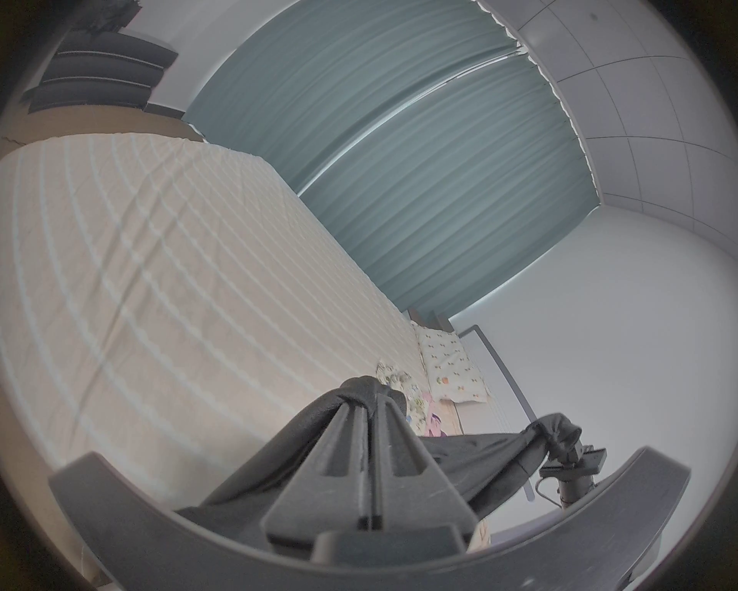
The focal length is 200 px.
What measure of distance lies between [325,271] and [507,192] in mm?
1675

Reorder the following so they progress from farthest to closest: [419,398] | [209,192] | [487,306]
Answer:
1. [487,306]
2. [419,398]
3. [209,192]

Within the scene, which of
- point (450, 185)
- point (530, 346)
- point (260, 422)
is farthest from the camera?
point (450, 185)

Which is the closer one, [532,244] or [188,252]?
[188,252]

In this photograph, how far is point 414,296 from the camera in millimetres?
1879

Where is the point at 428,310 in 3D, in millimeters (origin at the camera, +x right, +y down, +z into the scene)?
(605, 155, 1949)

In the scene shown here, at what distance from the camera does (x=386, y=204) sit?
4.940ft

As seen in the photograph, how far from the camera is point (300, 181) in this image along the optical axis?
142.7cm

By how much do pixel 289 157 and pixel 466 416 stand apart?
7.462ft

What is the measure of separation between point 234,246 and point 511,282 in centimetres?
211.8

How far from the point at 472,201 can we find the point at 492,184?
9.11 inches

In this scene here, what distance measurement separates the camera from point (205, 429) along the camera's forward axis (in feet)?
0.68

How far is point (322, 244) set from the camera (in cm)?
104.5

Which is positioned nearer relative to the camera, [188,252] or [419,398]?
[188,252]

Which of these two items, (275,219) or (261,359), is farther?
(275,219)

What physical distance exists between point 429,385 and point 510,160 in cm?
187.6

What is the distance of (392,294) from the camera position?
187.6cm

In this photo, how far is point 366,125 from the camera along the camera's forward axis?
1.22m

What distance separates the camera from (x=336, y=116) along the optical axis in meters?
1.19

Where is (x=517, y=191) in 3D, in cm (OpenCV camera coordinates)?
(130.7, -90.3, 136.7)

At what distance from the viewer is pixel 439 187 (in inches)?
55.94

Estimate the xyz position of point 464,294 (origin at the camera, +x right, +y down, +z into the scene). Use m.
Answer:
(0.942, -0.007, 1.851)

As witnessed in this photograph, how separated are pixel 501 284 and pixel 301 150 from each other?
2.17 metres
